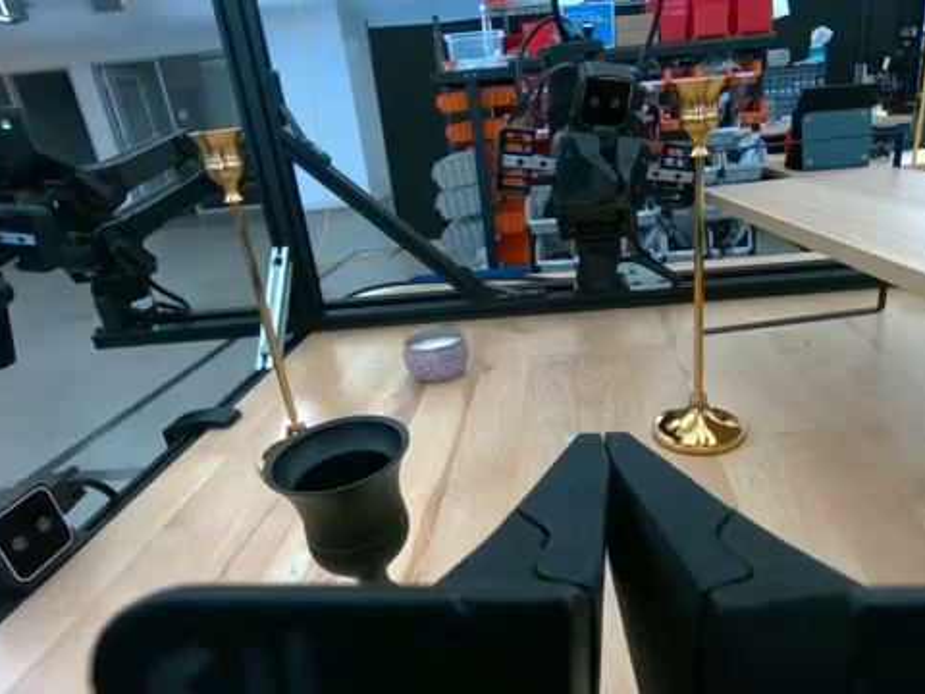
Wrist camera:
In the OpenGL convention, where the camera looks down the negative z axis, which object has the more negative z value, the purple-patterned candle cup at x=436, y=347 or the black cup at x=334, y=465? the purple-patterned candle cup
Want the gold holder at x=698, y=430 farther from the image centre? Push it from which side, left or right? left
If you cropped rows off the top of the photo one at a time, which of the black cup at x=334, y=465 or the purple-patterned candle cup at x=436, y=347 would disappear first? the purple-patterned candle cup
